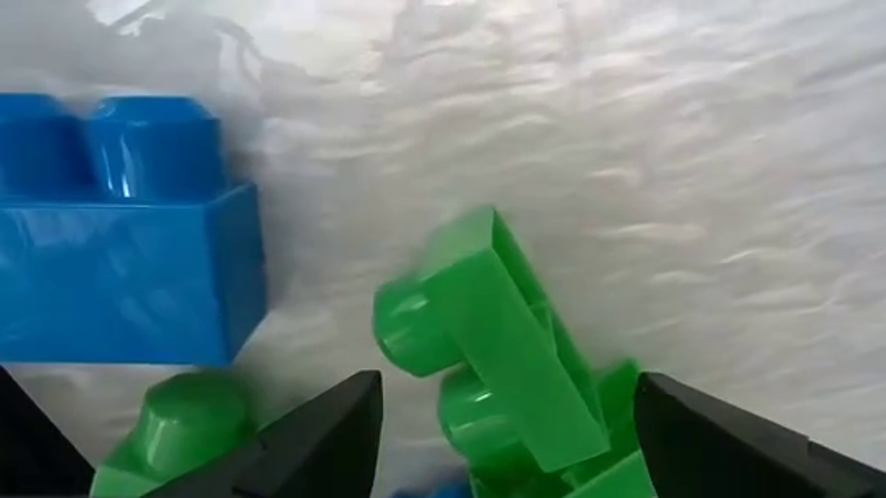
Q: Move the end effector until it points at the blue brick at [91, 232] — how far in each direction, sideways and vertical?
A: Roughly 8.0cm left and 3.2cm up.
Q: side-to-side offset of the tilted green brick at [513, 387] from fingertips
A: It comes to 0.5cm right.
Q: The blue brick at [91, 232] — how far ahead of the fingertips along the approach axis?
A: Approx. 0.6cm.
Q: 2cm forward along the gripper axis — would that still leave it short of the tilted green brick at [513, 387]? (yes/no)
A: no
